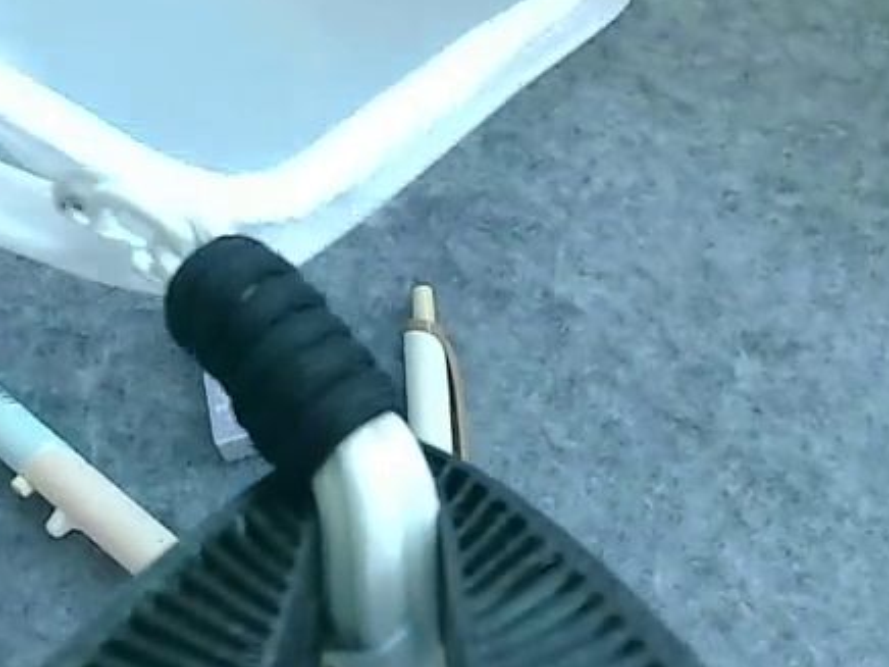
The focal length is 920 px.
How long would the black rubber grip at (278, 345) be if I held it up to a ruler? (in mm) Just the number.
29
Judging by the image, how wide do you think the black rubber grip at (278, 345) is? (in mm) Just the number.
16
